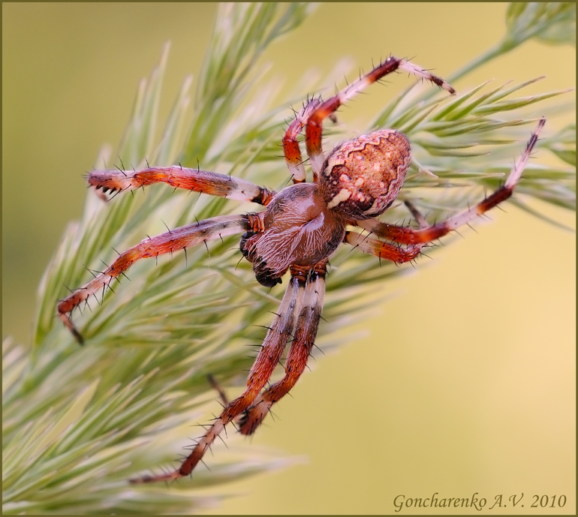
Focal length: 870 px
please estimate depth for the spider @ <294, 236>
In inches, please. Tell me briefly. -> About 1.4 in from the camera.
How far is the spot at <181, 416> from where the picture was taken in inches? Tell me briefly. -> About 1.3 in from the camera.
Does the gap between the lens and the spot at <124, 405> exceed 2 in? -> No.
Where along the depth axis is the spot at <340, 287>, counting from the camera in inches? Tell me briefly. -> Approximately 1.3 in.
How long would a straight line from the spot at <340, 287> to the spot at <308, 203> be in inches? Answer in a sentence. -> I'd say 0.2 in.
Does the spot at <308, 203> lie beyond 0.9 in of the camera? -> Yes.
